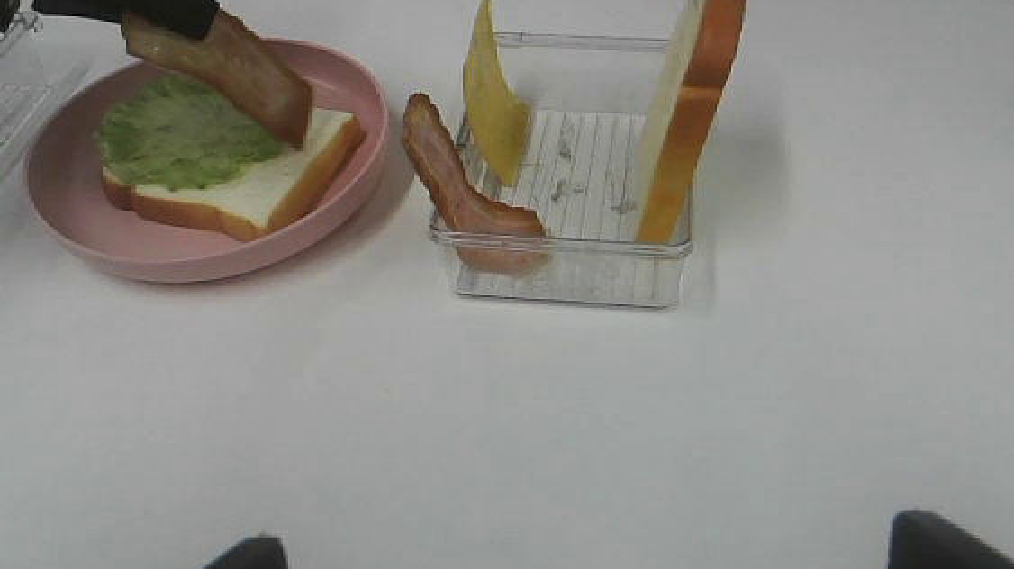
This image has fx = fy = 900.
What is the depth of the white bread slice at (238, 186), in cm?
50.4
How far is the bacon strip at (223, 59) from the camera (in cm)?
47.7
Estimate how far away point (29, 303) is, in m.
0.487
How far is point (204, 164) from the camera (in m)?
0.517
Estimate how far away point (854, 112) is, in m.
0.589
